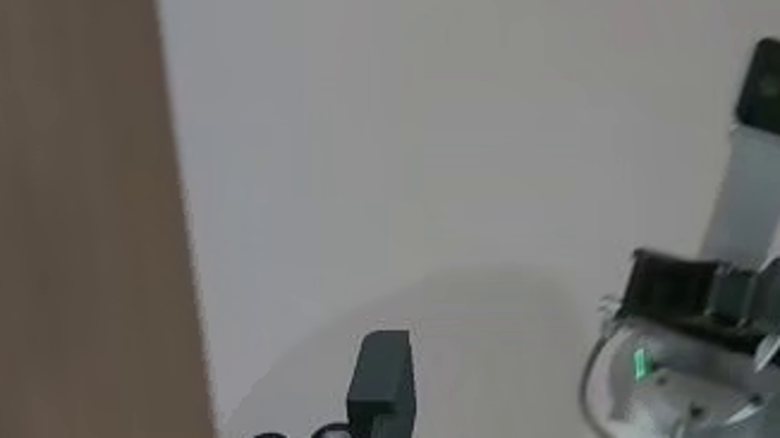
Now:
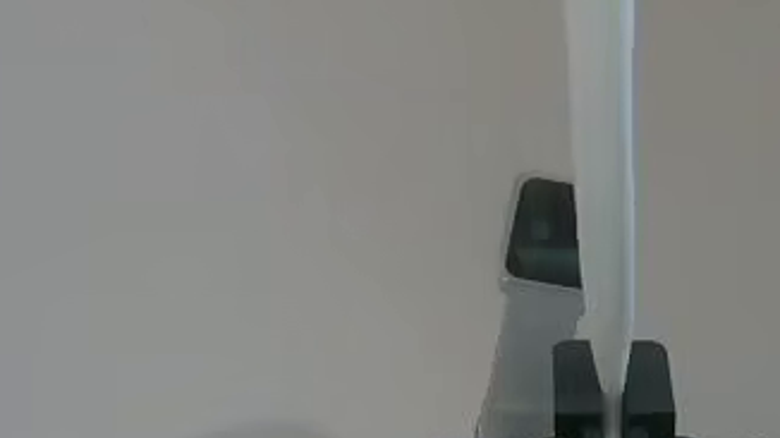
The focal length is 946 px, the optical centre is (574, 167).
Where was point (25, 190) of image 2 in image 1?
[339, 37]
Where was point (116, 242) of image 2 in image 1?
[406, 90]
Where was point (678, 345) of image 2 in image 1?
out of view
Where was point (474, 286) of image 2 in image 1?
[713, 168]
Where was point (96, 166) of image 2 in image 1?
[397, 22]
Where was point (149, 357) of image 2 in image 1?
[424, 193]
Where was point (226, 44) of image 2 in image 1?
out of view
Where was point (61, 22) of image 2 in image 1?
out of view
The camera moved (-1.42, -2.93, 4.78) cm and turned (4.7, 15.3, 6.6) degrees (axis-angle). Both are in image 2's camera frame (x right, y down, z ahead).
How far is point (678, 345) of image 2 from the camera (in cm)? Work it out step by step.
Match in image 1: out of view, so can't triangulate
Depth by eye ≈ 80.2 cm
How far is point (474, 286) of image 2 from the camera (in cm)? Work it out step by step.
Match in image 1: (713, 168)
Lens distortion: small
Without the rotation = (713, 168) rotated by (-4.7, -15.3, -6.6) degrees = (463, 245)
Shift in y = 245 − 286 = -41 px
Pixels from centre = 245 − 167 = 78 px
Depth = (focal length × move down − pixels from centre × move ahead) / shift = (946 × (-2.93) − 78 × 4.78) / (-41) = (-2771.78 − 372.84) / (-41) = -3144.62 / (-41) = 76.7 cm
